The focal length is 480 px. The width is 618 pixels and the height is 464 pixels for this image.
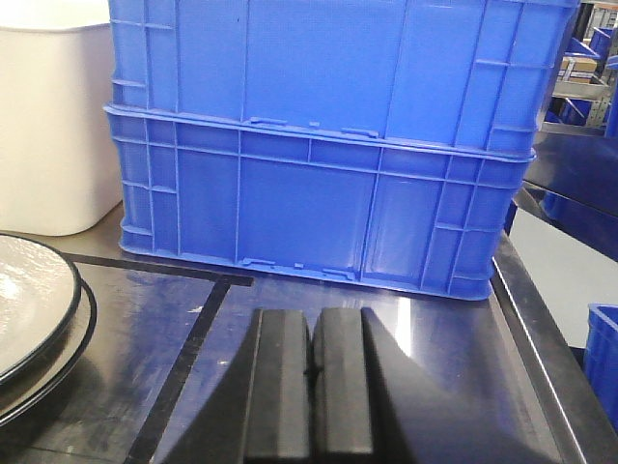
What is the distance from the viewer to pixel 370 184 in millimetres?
487

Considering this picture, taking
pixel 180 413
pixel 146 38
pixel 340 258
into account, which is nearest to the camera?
pixel 180 413

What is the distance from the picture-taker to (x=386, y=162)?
0.476 metres

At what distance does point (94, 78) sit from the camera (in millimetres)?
526

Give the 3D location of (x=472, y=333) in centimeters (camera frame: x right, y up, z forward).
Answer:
(16.2, -11.4, 47.0)

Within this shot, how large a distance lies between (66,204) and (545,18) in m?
0.525

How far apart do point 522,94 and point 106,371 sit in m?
0.433

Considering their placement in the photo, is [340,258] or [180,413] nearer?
[180,413]

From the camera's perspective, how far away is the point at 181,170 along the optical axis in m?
0.498

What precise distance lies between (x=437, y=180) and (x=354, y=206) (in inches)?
3.45

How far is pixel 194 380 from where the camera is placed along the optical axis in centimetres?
38.3

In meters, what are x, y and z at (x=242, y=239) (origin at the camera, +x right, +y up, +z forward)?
(-0.071, -0.025, 0.526)

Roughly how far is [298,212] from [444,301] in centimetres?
18.4

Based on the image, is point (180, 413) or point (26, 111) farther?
point (26, 111)

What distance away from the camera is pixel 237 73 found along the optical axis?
1.490ft

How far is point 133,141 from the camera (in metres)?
0.487

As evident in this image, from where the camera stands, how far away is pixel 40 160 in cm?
51.9

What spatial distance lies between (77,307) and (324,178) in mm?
253

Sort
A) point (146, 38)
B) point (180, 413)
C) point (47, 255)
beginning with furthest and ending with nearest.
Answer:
point (146, 38) → point (47, 255) → point (180, 413)

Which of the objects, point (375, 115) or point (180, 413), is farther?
point (375, 115)

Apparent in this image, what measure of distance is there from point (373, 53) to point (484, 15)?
0.099 meters

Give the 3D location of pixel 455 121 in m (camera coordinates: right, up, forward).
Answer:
(0.141, 0.091, 0.456)

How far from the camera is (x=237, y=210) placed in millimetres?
511
